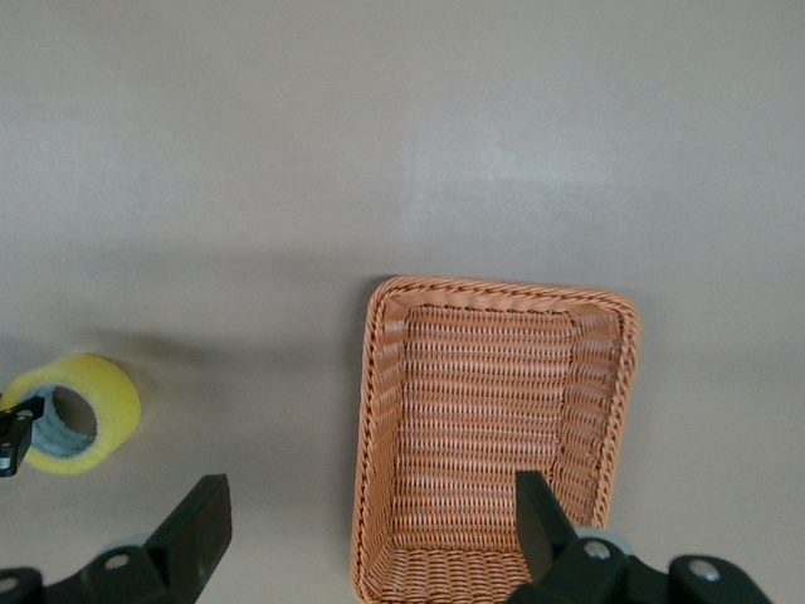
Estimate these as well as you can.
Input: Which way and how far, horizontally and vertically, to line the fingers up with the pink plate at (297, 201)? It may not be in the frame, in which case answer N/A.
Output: N/A
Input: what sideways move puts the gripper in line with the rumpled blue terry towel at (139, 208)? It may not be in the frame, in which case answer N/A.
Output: N/A
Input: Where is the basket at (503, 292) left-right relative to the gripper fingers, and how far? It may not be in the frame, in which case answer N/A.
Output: 9.9 centimeters to the right
